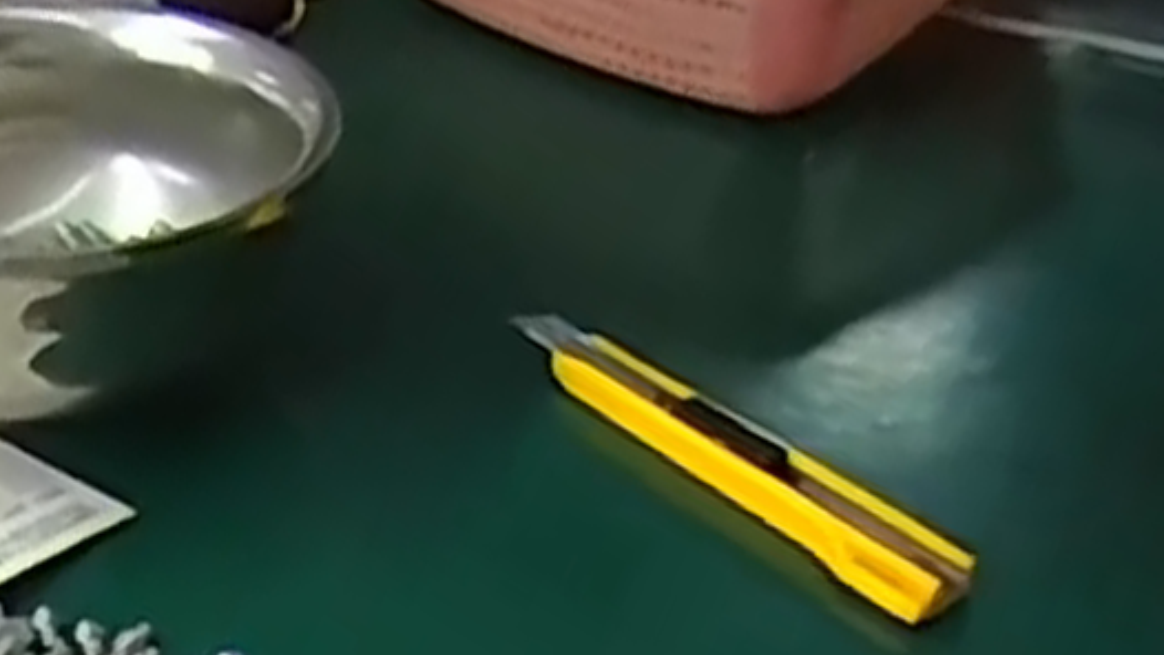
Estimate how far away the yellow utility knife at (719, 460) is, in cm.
40.3
